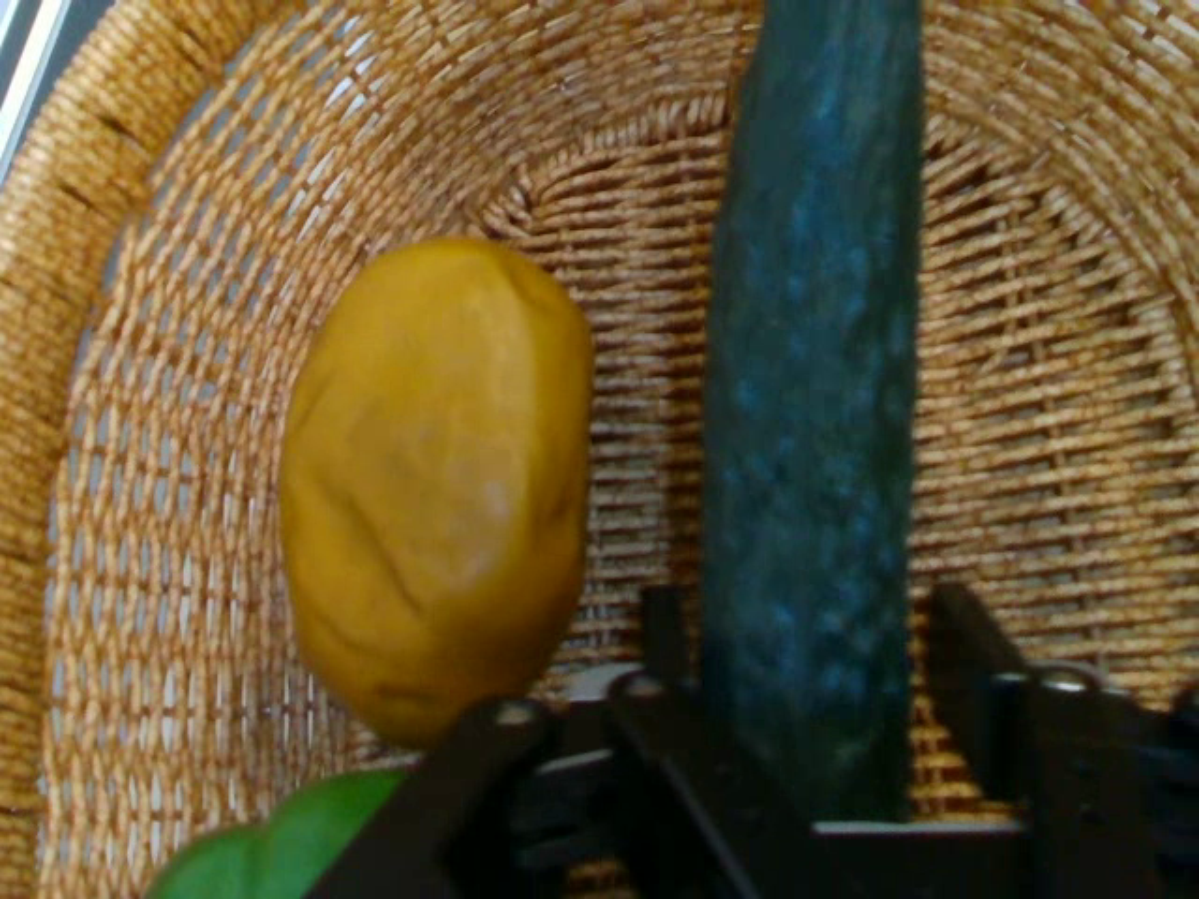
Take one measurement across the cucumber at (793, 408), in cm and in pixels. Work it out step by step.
Real size ≈ 3.1 cm
Endpoints: (704, 406), (912, 411)
Size in the image = √((912 - 704)² + (411 - 406)²) = 208 px
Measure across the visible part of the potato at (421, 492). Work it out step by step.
Real size ≈ 5.2 cm
Endpoints: (280, 486), (587, 500)
Size in the image = √((587 - 280)² + (500 - 486)²) = 307 px
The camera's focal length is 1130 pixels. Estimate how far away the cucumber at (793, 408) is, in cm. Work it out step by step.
Depth = focal length × real size / size in the image = 1130 × 3.1 / 208 = 16.8 cm
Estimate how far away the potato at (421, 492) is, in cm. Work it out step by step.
Depth = focal length × real size / size in the image = 1130 × 5.2 / 307 = 19.1 cm
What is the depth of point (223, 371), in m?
0.24
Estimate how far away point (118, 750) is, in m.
0.21
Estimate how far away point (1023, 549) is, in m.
0.21
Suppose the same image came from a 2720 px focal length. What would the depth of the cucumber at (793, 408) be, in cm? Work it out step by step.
Depth = focal length × real size / size in the image = 2720 × 3.1 / 208 = 40.5 cm
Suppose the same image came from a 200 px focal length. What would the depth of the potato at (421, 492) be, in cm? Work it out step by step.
Depth = focal length × real size / size in the image = 200 × 5.2 / 307 = 3.4 cm
